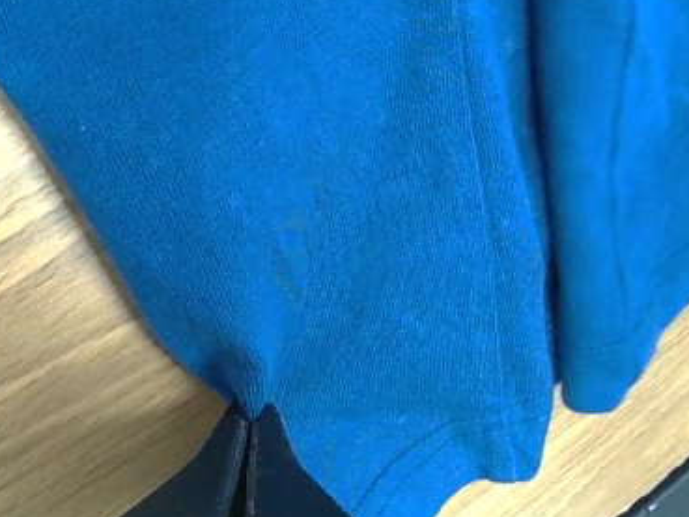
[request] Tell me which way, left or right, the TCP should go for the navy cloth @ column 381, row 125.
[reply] right
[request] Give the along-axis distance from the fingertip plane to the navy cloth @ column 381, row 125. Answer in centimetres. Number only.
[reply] 3.8
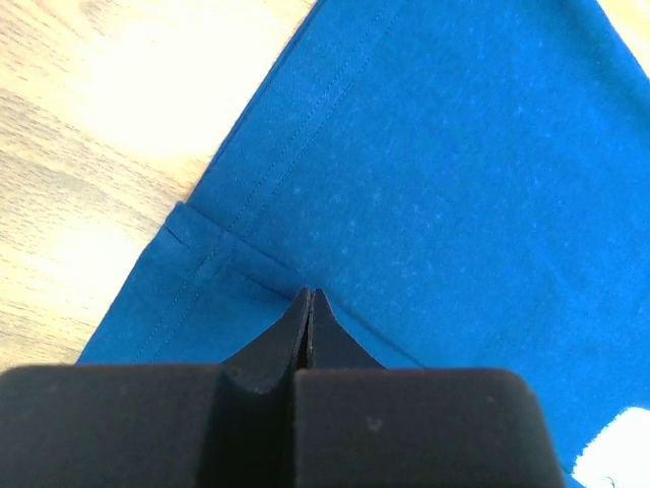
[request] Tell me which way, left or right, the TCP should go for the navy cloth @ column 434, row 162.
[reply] right
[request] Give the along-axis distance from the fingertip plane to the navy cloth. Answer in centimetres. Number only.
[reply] 6.0
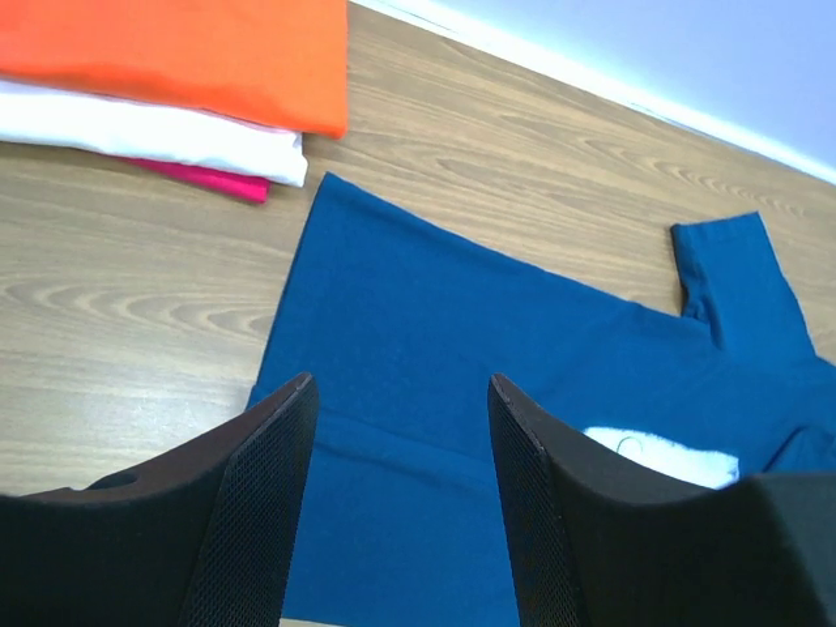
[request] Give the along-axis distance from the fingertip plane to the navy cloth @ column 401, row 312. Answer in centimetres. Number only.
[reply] 18.0
